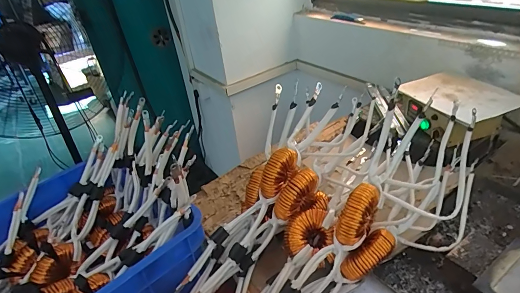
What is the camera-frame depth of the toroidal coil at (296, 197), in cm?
66.1
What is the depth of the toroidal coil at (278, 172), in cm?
67.9
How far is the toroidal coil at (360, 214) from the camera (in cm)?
56.7
